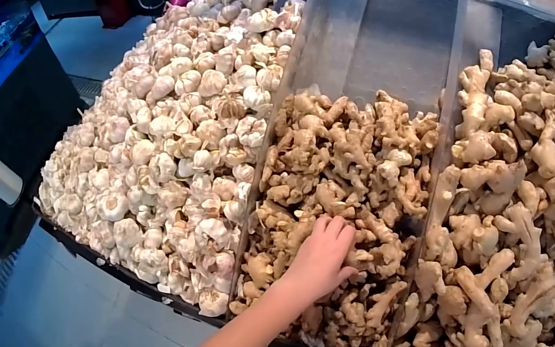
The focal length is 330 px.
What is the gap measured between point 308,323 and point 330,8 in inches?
24.32

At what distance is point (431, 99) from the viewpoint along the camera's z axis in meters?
0.57

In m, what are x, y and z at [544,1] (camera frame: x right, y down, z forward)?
(0.592, -0.405, 0.500)

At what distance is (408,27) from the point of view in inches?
23.07

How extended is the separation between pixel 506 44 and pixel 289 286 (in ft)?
2.00

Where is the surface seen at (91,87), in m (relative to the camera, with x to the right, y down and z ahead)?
(-1.688, -0.717, 2.547)

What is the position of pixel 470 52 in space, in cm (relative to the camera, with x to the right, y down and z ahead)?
(36.5, -23.8, 53.0)

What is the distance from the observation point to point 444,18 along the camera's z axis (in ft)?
1.83

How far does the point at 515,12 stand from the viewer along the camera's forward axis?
0.50 meters

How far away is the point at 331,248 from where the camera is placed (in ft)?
1.52

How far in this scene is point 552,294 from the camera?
14.53 inches

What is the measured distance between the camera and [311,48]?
629 mm

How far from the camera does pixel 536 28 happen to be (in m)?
0.48

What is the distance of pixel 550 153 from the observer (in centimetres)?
40.7
